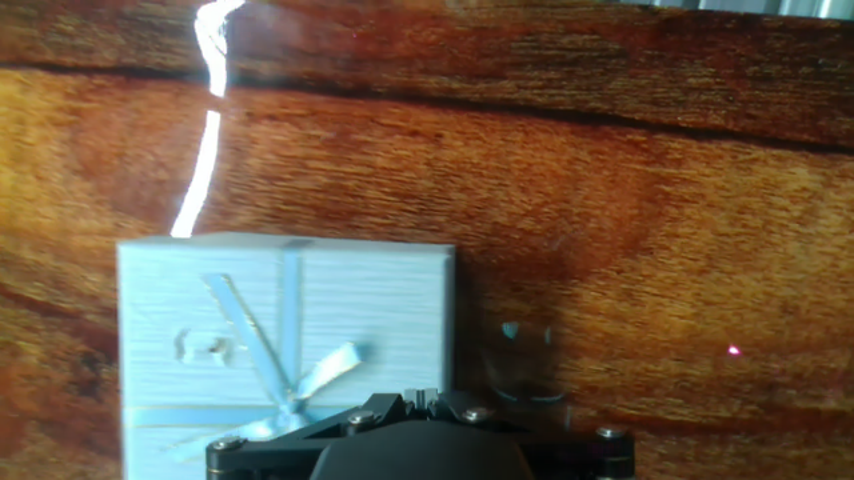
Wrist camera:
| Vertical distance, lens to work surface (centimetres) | 34.4 |
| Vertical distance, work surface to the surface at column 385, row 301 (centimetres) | 7.7 |
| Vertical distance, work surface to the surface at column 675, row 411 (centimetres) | 0.0 |
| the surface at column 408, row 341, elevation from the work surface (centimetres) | 7.5 |
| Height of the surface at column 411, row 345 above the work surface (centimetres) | 7.5 |
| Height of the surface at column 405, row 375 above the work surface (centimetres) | 7.6 |
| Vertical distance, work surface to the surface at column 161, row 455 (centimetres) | 10.2 |
